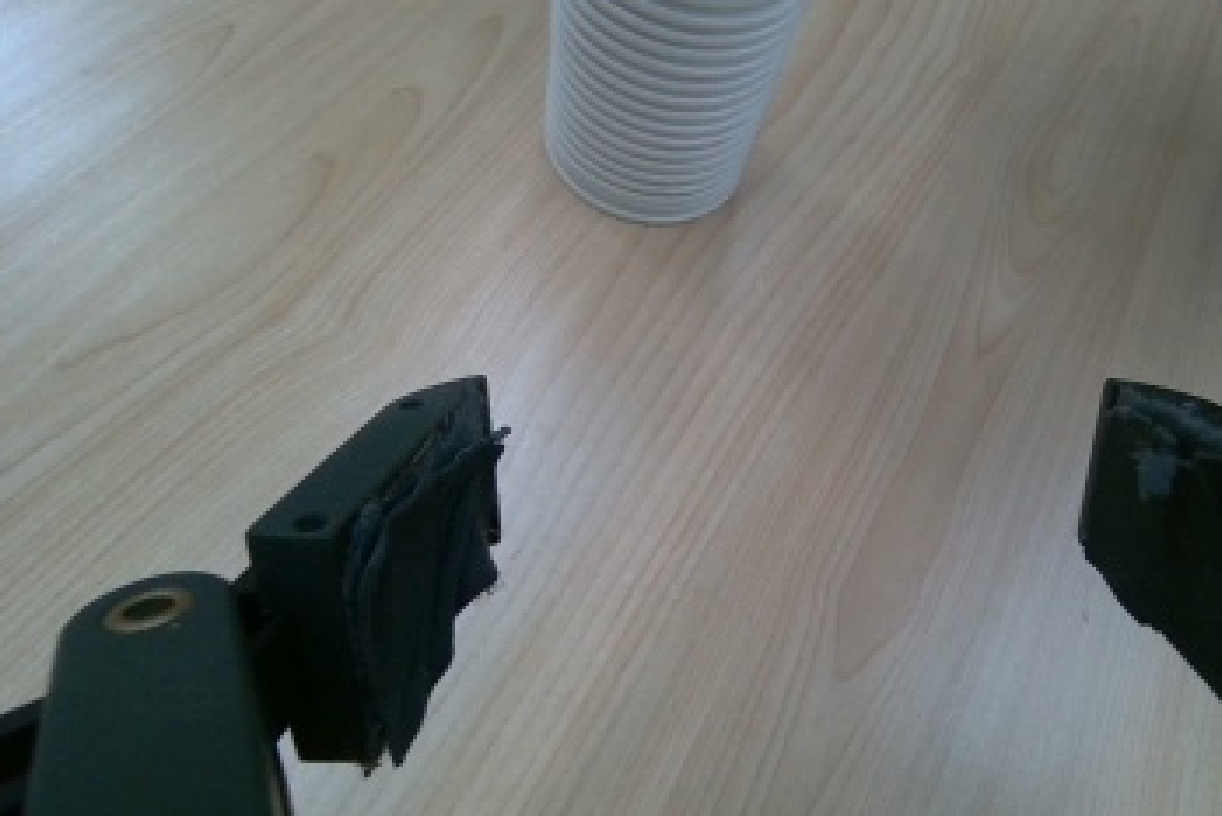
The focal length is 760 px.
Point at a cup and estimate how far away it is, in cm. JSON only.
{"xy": [670, 57], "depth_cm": 20.7}
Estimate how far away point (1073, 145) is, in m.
0.34
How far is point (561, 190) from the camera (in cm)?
26.4
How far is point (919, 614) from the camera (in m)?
0.23
